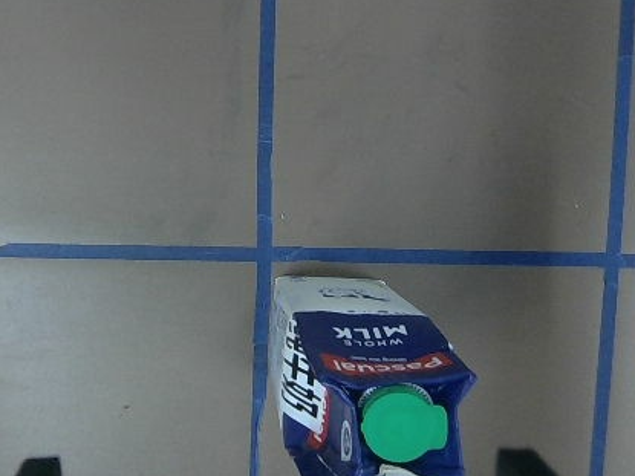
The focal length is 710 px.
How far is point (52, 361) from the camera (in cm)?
49.0
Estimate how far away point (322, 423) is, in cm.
34.5
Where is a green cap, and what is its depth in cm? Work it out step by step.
Pixel: (404, 426)
Endpoints: (361, 423), (447, 423)
Span in the image = 447 - 361 = 86 px
True span ~ 3.5 cm
Distance = focal length * true span / span in the image = 710 * 3.5 / 86 = 28.9 cm
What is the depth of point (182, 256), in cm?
48.3
